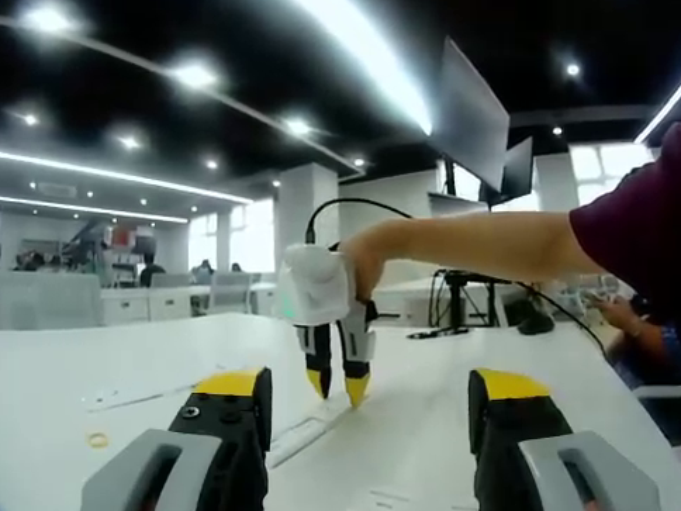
**Question:** Please give distance of point (x=152, y=415) from point (x=488, y=235).
[a] 0.32 m
[b] 0.47 m
**Answer:** [b]

**Question:** Which one is closer up, point (x=488, y=235) or point (x=176, y=33)?
[a] point (x=488, y=235)
[b] point (x=176, y=33)
**Answer:** [a]

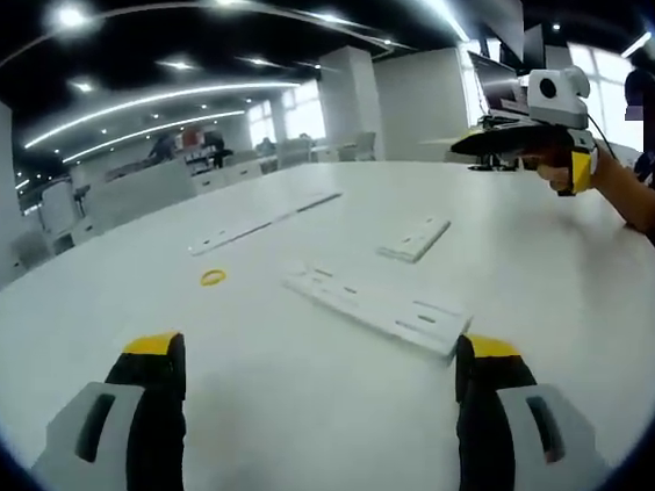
**Question:** Please give distance of the holder near (x=378, y=305) from the desk near (x=287, y=406).
[a] 0.20 m
[b] 0.11 m
**Answer:** [b]

**Question:** Which one is closer up, the cover near (x=414, y=239) or the holder near (x=378, y=305)?
[a] the cover
[b] the holder
**Answer:** [b]

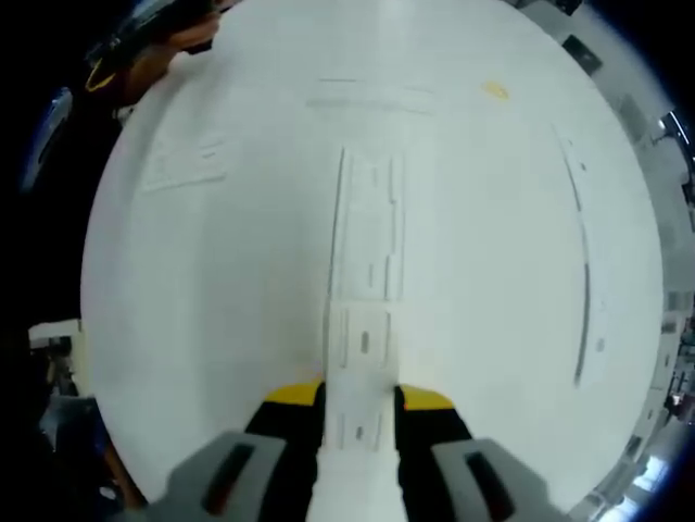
**Question:** Please give distance of the white tabletop near (x=217, y=272) from the long white socket holder near (x=367, y=234).
[a] 0.10 m
[b] 0.06 m
[c] 0.28 m
[d] 0.16 m
**Answer:** [a]

